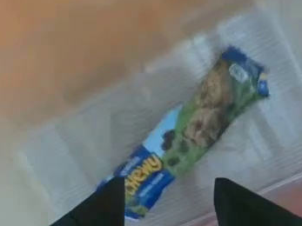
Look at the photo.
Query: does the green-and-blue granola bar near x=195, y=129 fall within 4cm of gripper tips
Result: no
